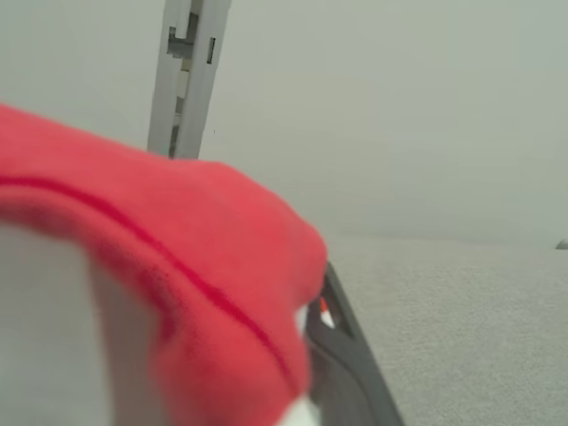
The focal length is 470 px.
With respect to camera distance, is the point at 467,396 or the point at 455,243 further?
the point at 455,243

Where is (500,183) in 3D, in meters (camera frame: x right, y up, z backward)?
(0.454, 0.062, -0.989)

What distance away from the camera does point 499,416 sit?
1.173ft

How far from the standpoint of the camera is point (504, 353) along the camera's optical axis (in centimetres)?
42.7

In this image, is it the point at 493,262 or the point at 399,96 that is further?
the point at 399,96

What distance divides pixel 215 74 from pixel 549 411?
571mm

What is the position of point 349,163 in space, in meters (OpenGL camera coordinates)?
(0.117, 0.088, -0.841)

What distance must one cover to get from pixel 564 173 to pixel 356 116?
0.555m

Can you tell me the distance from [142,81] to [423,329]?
49.4cm

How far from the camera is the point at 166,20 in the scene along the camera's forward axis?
62.7cm

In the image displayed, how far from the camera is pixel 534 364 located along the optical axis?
0.424 metres

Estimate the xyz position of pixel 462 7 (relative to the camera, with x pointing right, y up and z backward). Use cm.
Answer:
(28.0, 32.2, -74.4)

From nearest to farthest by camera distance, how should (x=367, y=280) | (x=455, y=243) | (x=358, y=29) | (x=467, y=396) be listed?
(x=467, y=396)
(x=367, y=280)
(x=455, y=243)
(x=358, y=29)

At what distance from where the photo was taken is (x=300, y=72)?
0.721 meters

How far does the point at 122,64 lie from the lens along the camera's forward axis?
635mm

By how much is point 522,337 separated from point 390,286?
0.446 ft

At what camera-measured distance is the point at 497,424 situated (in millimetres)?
350

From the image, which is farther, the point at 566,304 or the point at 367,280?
the point at 566,304

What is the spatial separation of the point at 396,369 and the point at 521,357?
0.141 m

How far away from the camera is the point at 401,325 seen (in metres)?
0.421

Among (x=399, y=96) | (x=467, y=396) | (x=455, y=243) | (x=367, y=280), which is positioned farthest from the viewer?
(x=399, y=96)

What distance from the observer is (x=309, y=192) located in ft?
2.791

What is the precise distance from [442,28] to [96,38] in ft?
1.705
